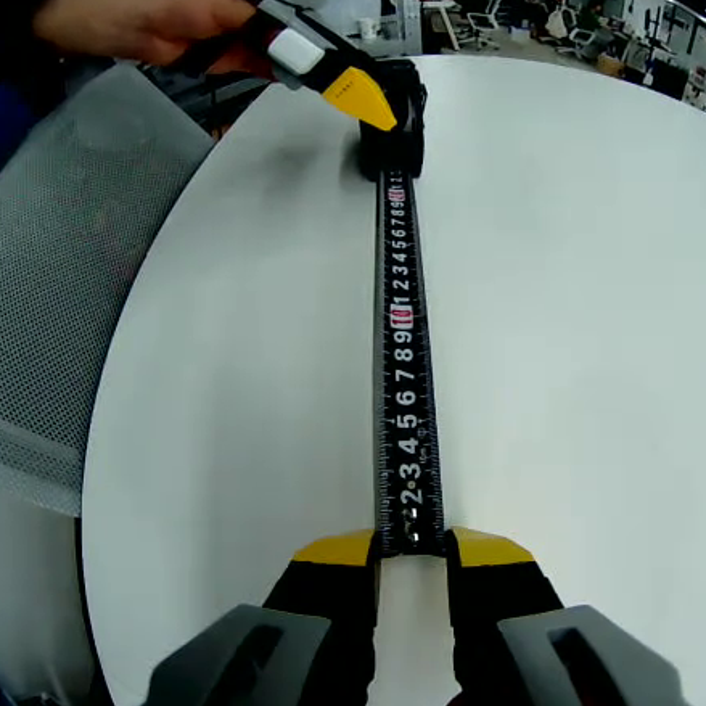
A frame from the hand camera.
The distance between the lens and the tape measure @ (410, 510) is 114 millimetres.
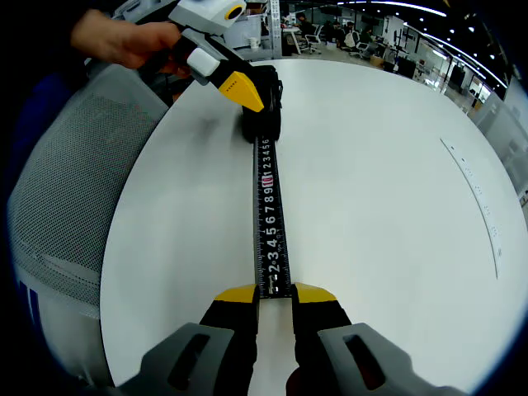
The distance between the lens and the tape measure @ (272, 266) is 122 millimetres.
